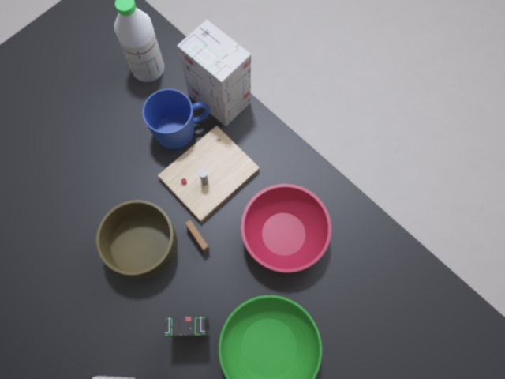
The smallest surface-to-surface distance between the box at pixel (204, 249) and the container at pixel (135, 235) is 0.8 inches.
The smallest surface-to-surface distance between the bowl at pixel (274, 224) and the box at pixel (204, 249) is 2.4 inches.
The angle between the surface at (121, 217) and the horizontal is 87°.
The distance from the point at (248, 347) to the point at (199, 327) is 4.3 inches.
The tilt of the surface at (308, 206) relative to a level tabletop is 58°.
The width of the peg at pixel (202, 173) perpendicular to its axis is 0.5 inches.
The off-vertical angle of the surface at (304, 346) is 51°.
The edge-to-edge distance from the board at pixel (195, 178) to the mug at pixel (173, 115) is 0.5 inches.
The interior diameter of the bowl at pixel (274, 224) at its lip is 5.5 inches.
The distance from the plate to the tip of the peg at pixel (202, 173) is 1.7 inches.
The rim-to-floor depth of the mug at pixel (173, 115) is 3.2 inches.
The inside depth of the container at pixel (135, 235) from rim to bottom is 2.4 inches.
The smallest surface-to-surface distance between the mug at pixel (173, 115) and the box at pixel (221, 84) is 0.3 inches.
